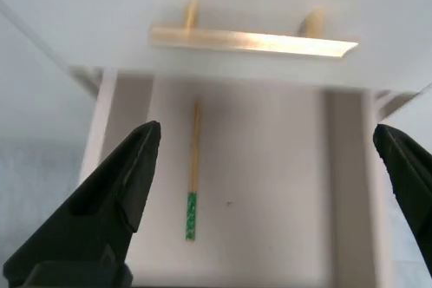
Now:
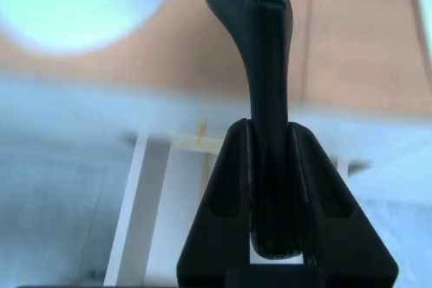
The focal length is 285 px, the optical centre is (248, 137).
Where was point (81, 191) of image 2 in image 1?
[47, 189]
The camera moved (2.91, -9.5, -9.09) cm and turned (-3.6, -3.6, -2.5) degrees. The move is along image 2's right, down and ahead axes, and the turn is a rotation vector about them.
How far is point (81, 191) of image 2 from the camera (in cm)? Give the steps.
Match in image 1: (47, 189)
Lens distortion: small
Corrected for the turn = (47, 189) rotated by (3.6, 3.6, 2.5) degrees = (73, 161)
Shift in y = 161 - 191 = -30 px
Pixels from centre = 161 - 137 = 24 px
Depth = (focal length * move down - pixels from centre * move ahead) / shift = (285 * (-9.5) - 24 * (-9.09)) / (-30) = (-2707.5 - (-218.16)) / (-30) = -2489.34 / (-30) = 83.0 cm
